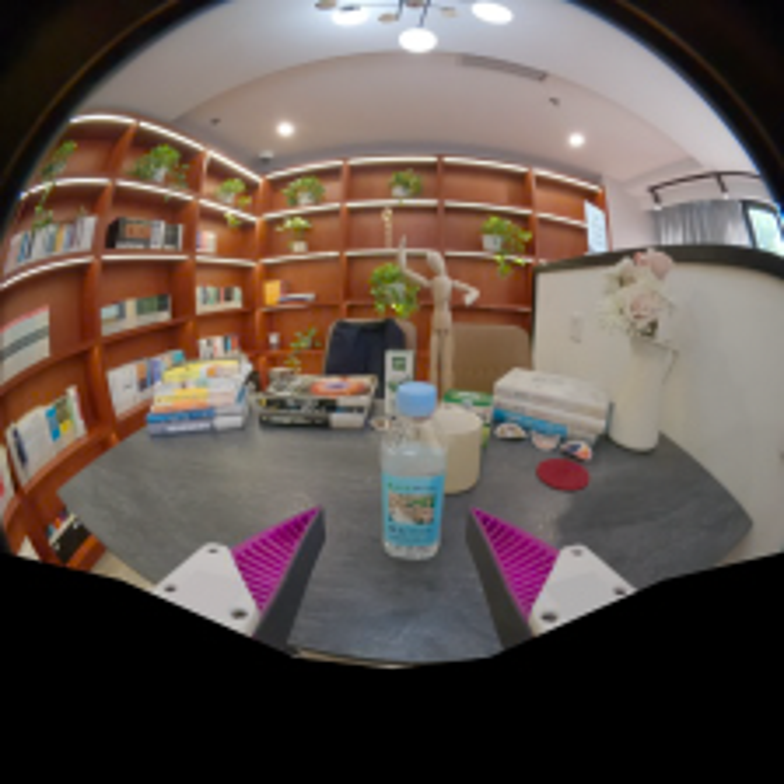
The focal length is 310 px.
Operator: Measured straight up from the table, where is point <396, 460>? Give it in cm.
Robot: ~10.9 cm
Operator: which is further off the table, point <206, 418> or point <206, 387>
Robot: point <206, 387>
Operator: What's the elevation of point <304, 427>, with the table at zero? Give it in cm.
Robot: ~0.0 cm
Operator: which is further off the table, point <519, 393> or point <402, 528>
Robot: point <519, 393>
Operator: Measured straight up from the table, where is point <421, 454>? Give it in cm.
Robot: ~11.5 cm
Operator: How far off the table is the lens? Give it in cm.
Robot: ~23.2 cm
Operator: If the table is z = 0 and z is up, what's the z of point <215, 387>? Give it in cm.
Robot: ~7.2 cm
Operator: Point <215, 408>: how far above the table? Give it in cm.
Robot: ~3.8 cm
